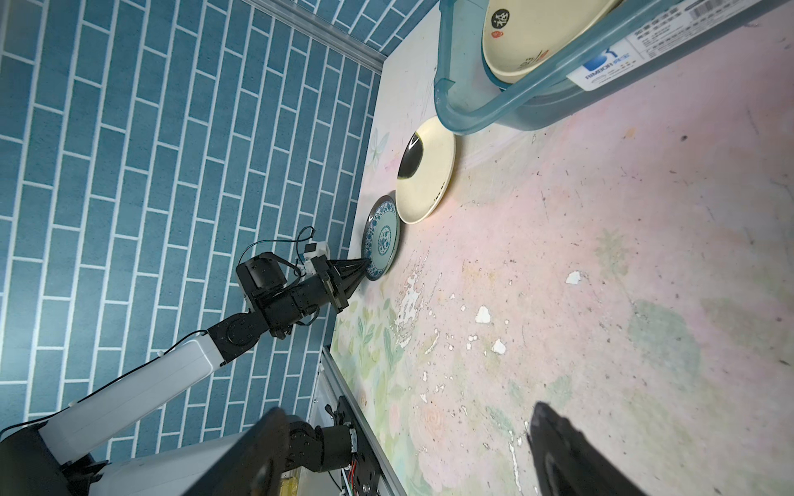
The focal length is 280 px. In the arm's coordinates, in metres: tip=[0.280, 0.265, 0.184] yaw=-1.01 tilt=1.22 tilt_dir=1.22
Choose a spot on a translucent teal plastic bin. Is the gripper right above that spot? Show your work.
Translucent teal plastic bin: at (459, 91)
Spot straight below the gripper: (638, 397)
Error right in the image ≈ -0.056 m
Error up in the image ≈ 0.257 m
Image right, in the arm's axes = (cos(yaw), sin(yaw)) = (cos(-1.01), sin(-1.01)) = (0.532, -0.847)
Image up, in the arm's axes = (-sin(yaw), cos(yaw)) = (0.847, 0.532)
Move = error right · image right + error up · image up = -0.056 · (0.532, -0.847) + 0.257 · (0.847, 0.532) = (0.188, 0.184) m
Goal = tip + move = (0.280, 0.265) + (0.188, 0.184) = (0.468, 0.449) m
Distance to move = √(0.188² + 0.184²) = 0.263 m
Lined up (within 0.02 m)? 0.263 ≥ 0.02, so no
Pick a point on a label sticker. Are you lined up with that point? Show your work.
Label sticker: at (621, 63)
Spot straight below the gripper: (638, 397)
Error right in the image ≈ 0.056 m (as if seen from straight overhead; perspective puts the point's pixel left of the landing spot)
Error up in the image ≈ 0.185 m
Image right, in the arm's axes = (cos(yaw), sin(yaw)) = (cos(-1.01), sin(-1.01)) = (0.532, -0.847)
Image up, in the arm's axes = (-sin(yaw), cos(yaw)) = (0.847, 0.532)
Move = error right · image right + error up · image up = 0.056 · (0.532, -0.847) + 0.185 · (0.847, 0.532) = (0.186, 0.051) m
Goal = tip + move = (0.280, 0.265) + (0.186, 0.051) = (0.466, 0.316) m
Distance to move = √(0.186² + 0.051²) = 0.193 m
Lined up (within 0.02 m)? 0.193 ≥ 0.02, so no
